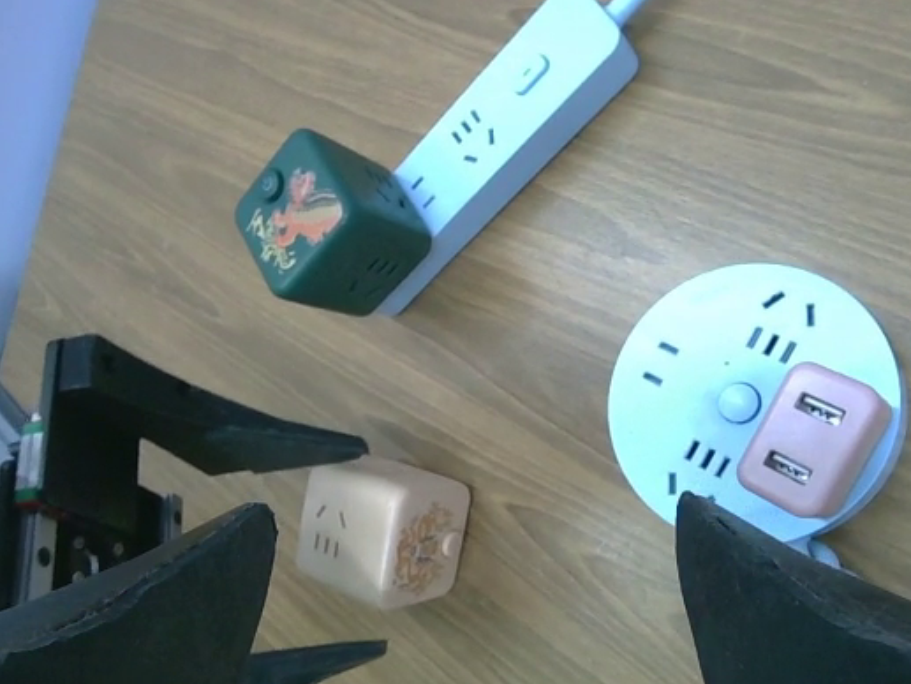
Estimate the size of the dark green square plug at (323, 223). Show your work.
Actual size ~ 7.3 cm
Edge pixels: (267, 170), (391, 289)
Apparent size = sqrt((391 - 267)**2 + (289 - 170)**2) = 172 px
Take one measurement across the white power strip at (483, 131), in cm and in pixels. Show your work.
Actual size ~ 4.9 cm
Edge pixels: (455, 103), (531, 179)
Apparent size = sqrt((531 - 455)**2 + (179 - 103)**2) = 107 px
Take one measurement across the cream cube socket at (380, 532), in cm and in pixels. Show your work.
Actual size ~ 7.4 cm
Edge pixels: (302, 518), (460, 548)
Apparent size = sqrt((460 - 302)**2 + (548 - 518)**2) = 161 px
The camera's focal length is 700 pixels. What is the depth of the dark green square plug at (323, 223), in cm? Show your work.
Distance from the camera = focal length * actual size / apparent size = 700 * 7.3 / 172 = 29.7 cm
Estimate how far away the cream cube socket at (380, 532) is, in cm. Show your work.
Distance from the camera = focal length * actual size / apparent size = 700 * 7.4 / 161 = 32.2 cm
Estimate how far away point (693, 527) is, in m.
0.135
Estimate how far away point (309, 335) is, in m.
0.406
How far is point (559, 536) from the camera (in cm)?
31.5
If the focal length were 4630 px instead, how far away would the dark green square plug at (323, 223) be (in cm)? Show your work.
Distance from the camera = focal length * actual size / apparent size = 4630 * 7.3 / 172 = 196.5 cm
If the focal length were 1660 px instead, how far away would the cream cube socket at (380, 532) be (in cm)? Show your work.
Distance from the camera = focal length * actual size / apparent size = 1660 * 7.4 / 161 = 76.3 cm
